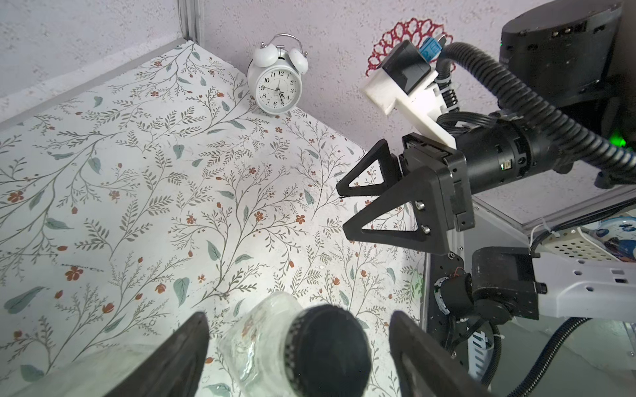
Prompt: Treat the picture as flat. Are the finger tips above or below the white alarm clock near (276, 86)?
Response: below

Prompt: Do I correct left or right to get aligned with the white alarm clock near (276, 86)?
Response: left

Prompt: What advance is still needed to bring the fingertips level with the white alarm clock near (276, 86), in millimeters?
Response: 441

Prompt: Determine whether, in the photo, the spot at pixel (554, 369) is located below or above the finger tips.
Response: below

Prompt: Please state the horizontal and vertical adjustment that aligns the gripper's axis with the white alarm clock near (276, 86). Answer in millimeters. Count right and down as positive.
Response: [-53, -71]

